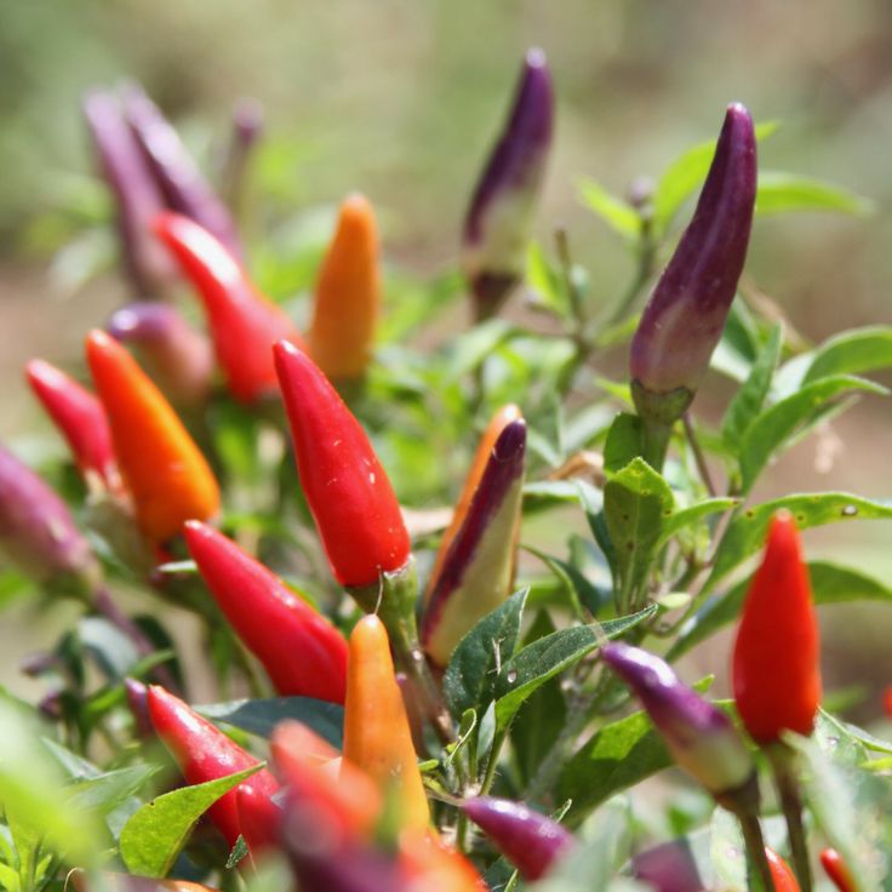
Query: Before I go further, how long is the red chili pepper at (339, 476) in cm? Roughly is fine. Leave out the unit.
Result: 4
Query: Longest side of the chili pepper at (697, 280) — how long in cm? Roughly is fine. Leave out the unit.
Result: 5
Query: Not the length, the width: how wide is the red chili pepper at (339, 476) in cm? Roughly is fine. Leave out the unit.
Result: 1
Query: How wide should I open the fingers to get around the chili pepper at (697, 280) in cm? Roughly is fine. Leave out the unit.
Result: 1
